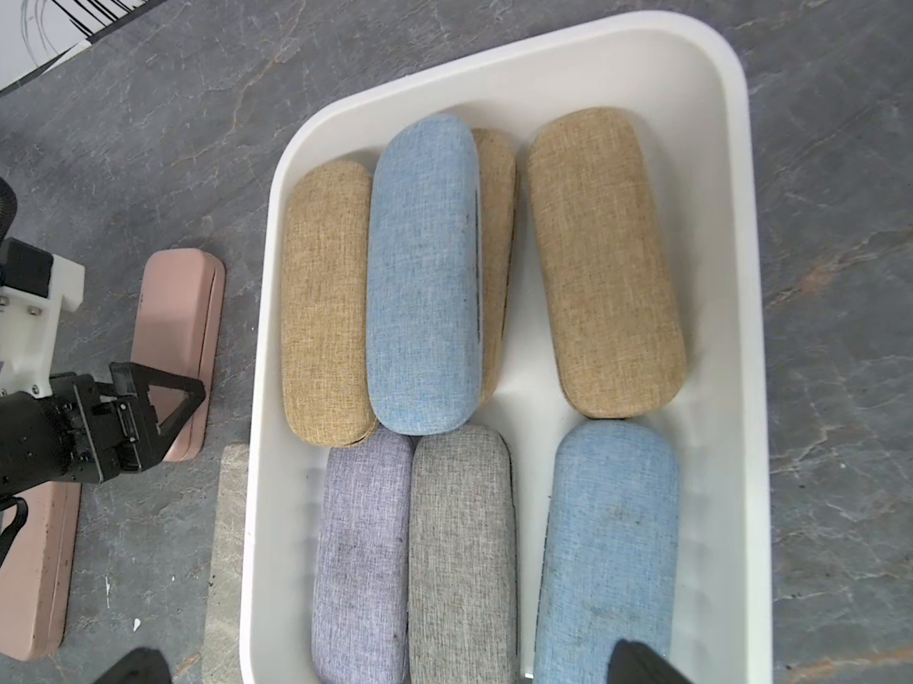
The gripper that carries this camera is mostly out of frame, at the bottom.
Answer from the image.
Input: Where does the white bin at pixel column 654, row 64 lie vertically with respect to the gripper's line of approach, according to the wrist camera?
Output: The up/down offset of the white bin at pixel column 654, row 64 from the tool axis, in the gripper's own frame, is 12.4 centimetres up.
Input: Figure out whether the grey fabric case at pixel column 464, row 544 lies left or right of the hand.
Output: To grasp the grey fabric case at pixel column 464, row 544, the jaws have to slide right.
Input: Compute the distance between the fingertips and the lilac fabric case at pixel column 357, row 628.
Output: The Euclidean distance from the gripper fingertips to the lilac fabric case at pixel column 357, row 628 is 19.1 centimetres.
Input: Is the blue case at pixel column 423, row 304 located at the right of the gripper, in this picture? Return a boolean.
Output: True
Input: hmm, the white bin at pixel column 654, row 64... left of my hand or right?
Output: The side of the gripper that the white bin at pixel column 654, row 64 is on is the right.
Input: Would the gripper still be short of the blue case at pixel column 423, row 304 after advancing 41 centimetres in the direction it points? Return a boolean.
Output: False
